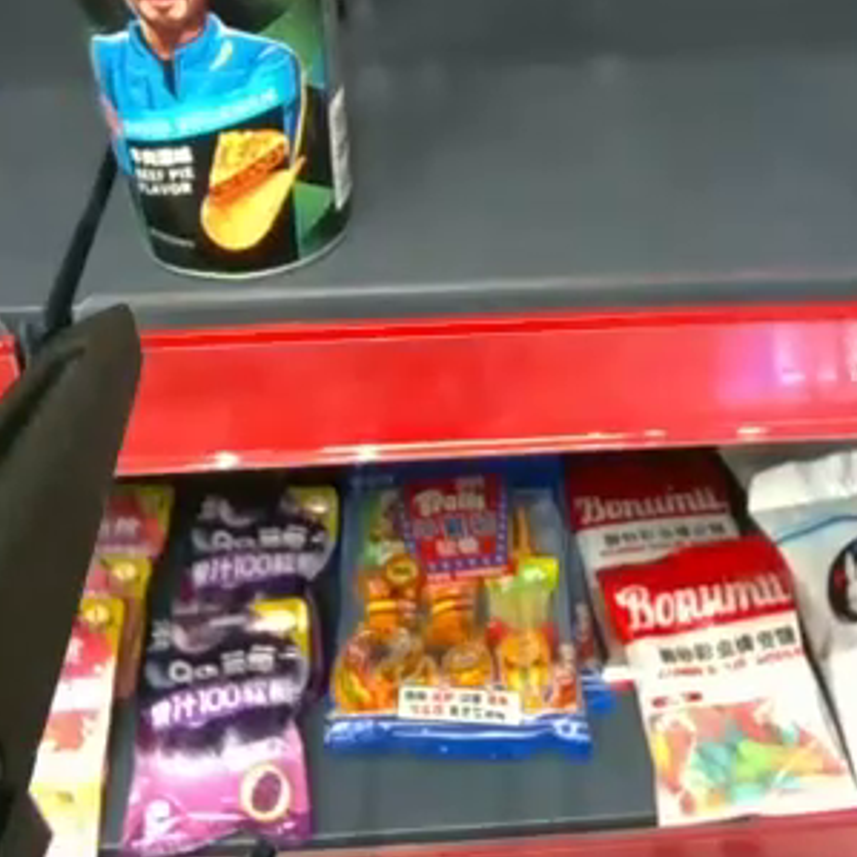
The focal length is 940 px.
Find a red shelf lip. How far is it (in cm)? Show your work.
Pixel: (391, 388)
Edge pixels: (734, 307), (740, 439)
Size in pixels = sqrt((740 - 734)^2 + (439 - 307)^2) = 132 px
Physical size: about 4.0 cm
Distance = focal length * physical size / size in pixels = 940 * 4.0 / 132 = 28.5 cm
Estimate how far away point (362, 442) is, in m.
0.270
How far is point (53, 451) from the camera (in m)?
0.098
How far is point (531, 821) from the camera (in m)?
0.565
